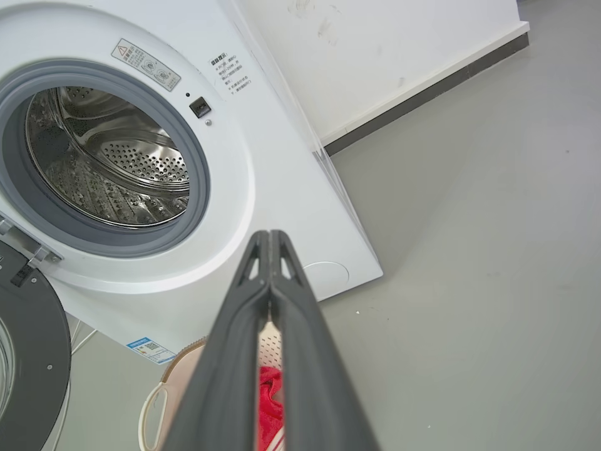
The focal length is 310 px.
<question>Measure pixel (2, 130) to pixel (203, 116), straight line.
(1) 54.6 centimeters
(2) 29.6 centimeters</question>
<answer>2</answer>
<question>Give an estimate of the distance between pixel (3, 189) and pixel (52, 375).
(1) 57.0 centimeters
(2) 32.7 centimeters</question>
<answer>2</answer>
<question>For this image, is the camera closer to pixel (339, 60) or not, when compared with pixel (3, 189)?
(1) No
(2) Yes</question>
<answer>1</answer>
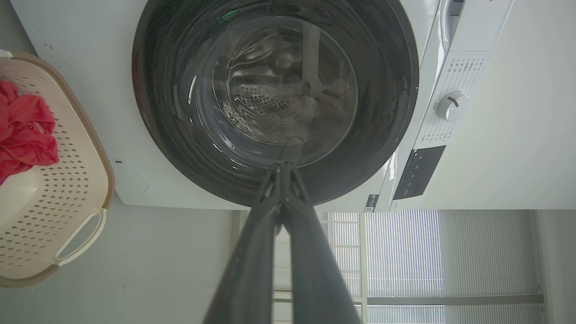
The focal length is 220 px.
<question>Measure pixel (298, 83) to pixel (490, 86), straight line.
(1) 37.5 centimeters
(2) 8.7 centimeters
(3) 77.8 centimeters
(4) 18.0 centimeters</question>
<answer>1</answer>
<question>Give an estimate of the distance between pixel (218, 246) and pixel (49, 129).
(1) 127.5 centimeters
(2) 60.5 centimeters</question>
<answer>1</answer>
